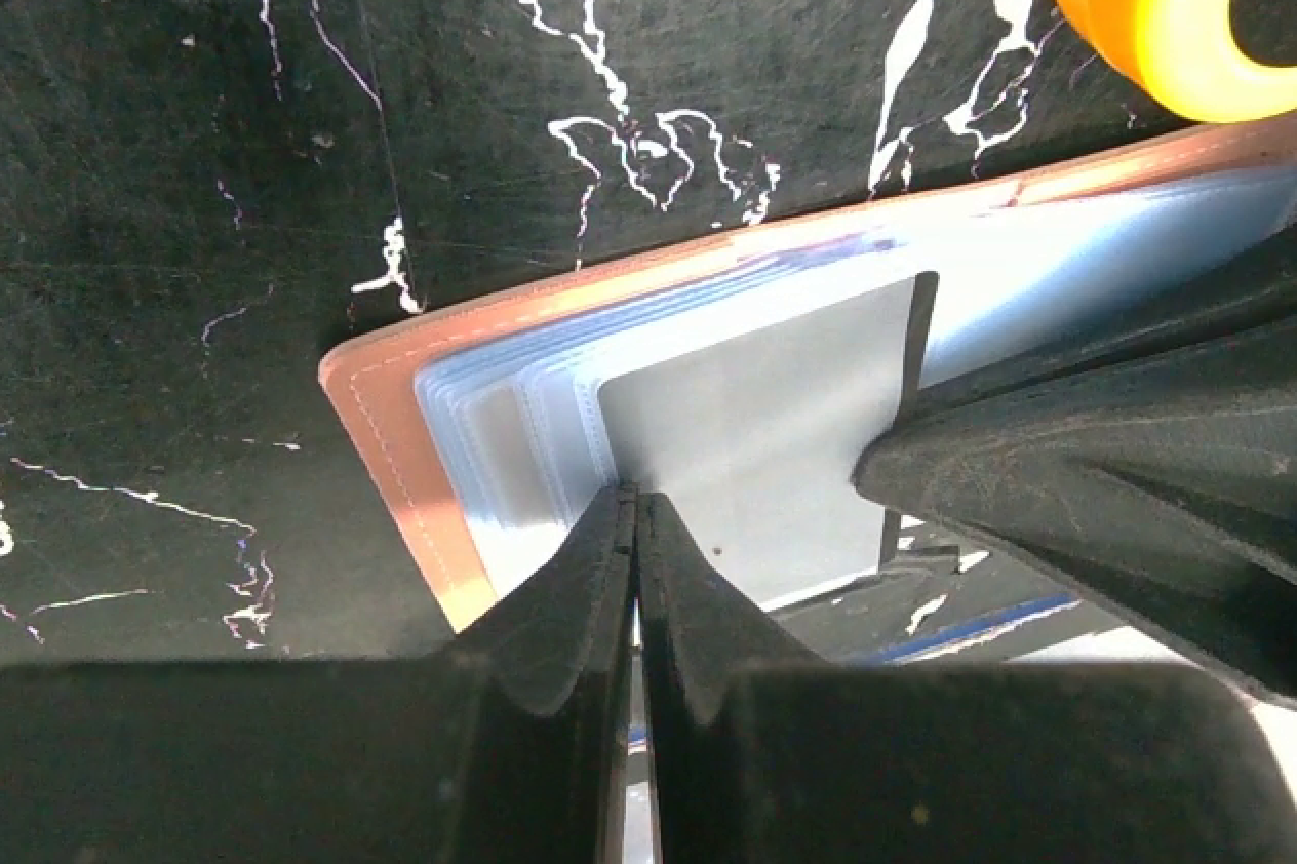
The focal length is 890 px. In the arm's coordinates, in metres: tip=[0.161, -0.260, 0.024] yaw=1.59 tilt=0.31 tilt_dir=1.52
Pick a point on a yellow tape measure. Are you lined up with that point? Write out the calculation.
Yellow tape measure: at (1244, 1)
Going straight down, the gripper lands at: (610, 449)
Error right in the picture ~ 0.064 m
Error up in the picture ~ 0.084 m
Picture right, in the arm's axes = (cos(yaw), sin(yaw)) = (cos(1.59), sin(1.59)) = (-0.019, 1.000)
Picture up, in the arm's axes = (-sin(yaw), cos(yaw)) = (-1.000, -0.019)
Move = error right * picture right + error up * picture up = 0.064 * (-0.019, 1.000) + 0.084 * (-1.000, -0.019) = (-0.085, 0.062) m
Target = tip + move = (0.161, -0.260) + (-0.085, 0.062) = (0.076, -0.198) m
Distance to move = sqrt((-0.085)**2 + 0.062**2) = 0.105 m
Lined up (within 0.02 m)? 0.105 >= 0.02, so no
